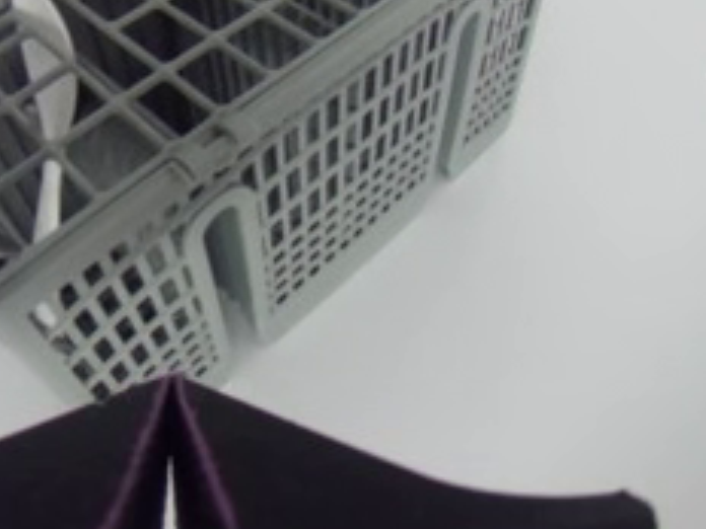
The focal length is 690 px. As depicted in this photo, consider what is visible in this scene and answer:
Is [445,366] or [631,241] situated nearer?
[445,366]

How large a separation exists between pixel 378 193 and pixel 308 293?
0.041 metres

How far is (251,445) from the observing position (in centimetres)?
7.7

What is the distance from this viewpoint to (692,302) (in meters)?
0.256

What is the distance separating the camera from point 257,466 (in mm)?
70

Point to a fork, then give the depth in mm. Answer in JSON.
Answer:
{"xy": [31, 41], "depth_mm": 158}

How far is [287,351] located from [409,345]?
43 millimetres

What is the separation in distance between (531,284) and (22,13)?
19.7 cm

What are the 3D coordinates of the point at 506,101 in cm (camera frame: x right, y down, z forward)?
(6.5, -6.5, 27.6)

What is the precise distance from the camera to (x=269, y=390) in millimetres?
233

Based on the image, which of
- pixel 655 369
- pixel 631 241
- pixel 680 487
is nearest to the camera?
pixel 680 487

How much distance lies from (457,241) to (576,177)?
0.211ft

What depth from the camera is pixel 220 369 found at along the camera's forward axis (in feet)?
0.723

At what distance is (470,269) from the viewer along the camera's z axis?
260 millimetres

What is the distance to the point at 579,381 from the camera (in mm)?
239

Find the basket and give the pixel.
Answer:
(269, 156)

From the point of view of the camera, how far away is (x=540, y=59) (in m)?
0.320

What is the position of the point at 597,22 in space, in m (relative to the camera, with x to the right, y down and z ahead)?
(0.136, -0.122, 0.338)

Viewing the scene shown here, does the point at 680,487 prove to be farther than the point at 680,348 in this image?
No
